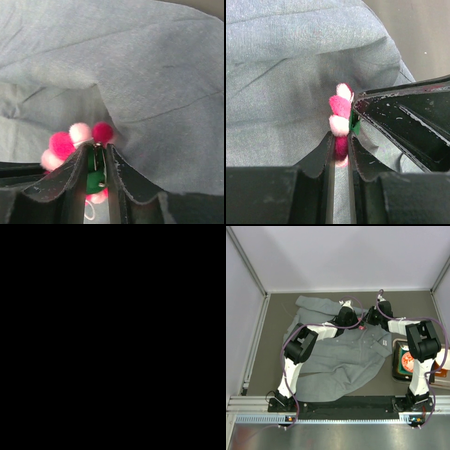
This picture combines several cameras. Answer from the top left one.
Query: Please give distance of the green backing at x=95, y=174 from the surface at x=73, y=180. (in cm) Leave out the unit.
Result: 6.3
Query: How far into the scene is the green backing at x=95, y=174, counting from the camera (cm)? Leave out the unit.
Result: 14.4
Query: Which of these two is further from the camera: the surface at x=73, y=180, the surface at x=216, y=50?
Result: surface at x=216, y=50
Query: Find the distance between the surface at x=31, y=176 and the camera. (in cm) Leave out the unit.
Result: 14.8
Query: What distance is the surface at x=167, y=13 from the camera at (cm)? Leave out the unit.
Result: 14.9
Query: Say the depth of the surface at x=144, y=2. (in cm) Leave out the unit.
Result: 15.8
